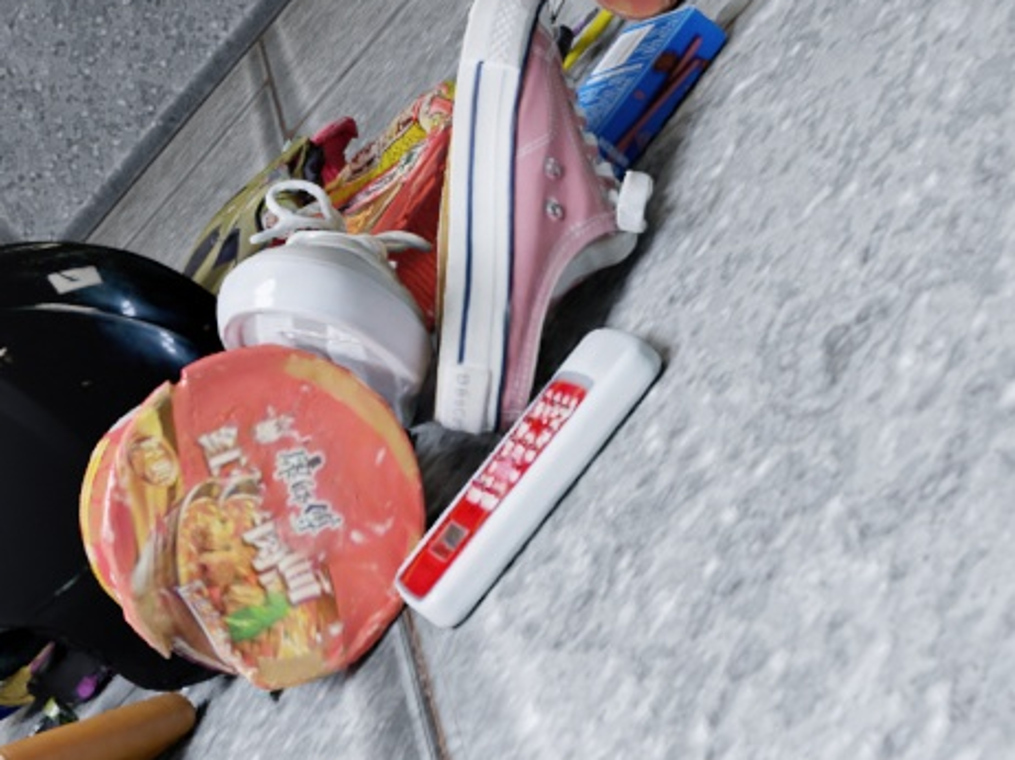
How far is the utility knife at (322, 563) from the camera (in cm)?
92.4
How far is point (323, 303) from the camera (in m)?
0.863
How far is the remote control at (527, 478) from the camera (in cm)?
78.4
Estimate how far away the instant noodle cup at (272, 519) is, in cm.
85.8
